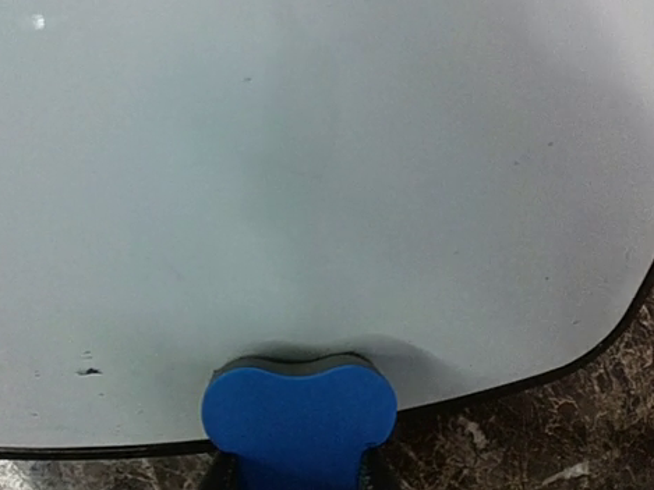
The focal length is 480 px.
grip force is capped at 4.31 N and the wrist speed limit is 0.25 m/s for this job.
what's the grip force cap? 4.31 N
depth from camera for point (424, 467)
I need it in millimeters. Reply in plain English. The z-distance from the camera to point (424, 467) is 148 mm.
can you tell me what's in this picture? a blue eraser with a grey underside sits at the edge of a pale, dark-rimmed board, which rests on a dark brown marbled surface.
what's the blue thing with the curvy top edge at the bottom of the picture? it looks like a whiteboard eraser.
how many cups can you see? there aren't any cups in view.
